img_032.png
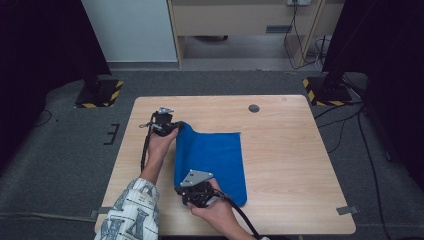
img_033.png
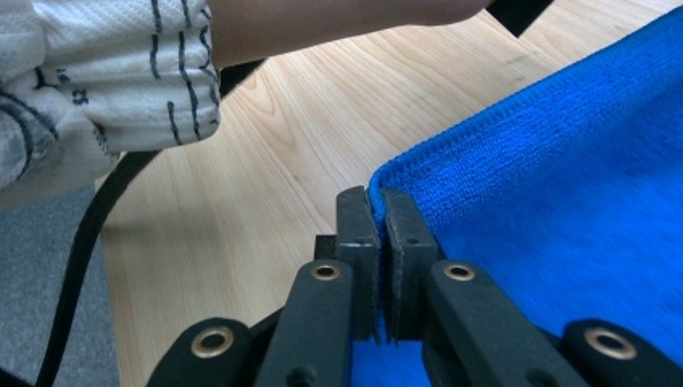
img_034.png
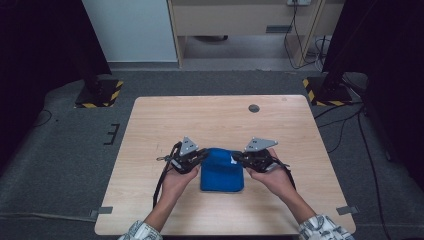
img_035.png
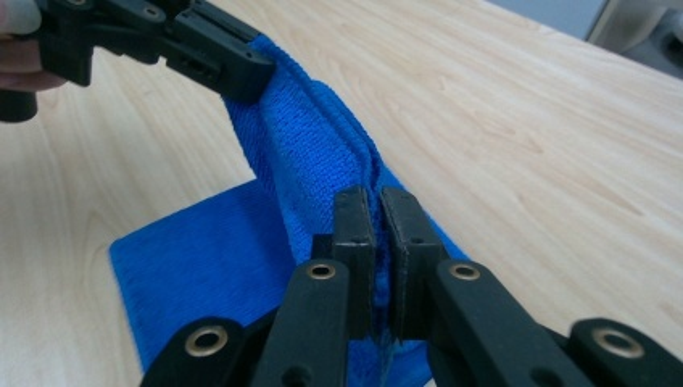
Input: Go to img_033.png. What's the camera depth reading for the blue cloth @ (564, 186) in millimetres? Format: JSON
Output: {"estimate_mm": 197}
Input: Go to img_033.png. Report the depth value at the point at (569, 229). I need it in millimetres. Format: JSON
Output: {"estimate_mm": 183}
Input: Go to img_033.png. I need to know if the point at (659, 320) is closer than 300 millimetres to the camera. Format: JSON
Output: {"estimate": true}
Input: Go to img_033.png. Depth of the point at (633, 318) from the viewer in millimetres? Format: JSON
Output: {"estimate_mm": 151}
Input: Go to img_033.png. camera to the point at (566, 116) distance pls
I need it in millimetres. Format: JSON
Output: {"estimate_mm": 157}
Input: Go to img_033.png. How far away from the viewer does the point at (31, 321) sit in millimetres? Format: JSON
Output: {"estimate_mm": 829}
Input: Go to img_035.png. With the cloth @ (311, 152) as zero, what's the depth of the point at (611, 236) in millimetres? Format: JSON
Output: {"estimate_mm": 74}
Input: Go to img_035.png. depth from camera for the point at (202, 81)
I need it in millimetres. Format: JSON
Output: {"estimate_mm": 146}
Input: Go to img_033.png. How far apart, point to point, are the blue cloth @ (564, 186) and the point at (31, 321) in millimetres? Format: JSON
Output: {"estimate_mm": 1115}
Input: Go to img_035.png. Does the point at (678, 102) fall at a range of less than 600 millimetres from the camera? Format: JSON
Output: {"estimate": true}
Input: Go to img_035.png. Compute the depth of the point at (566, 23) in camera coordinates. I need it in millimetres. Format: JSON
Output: {"estimate_mm": 1261}
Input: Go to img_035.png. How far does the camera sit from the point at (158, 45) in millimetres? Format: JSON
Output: {"estimate_mm": 132}
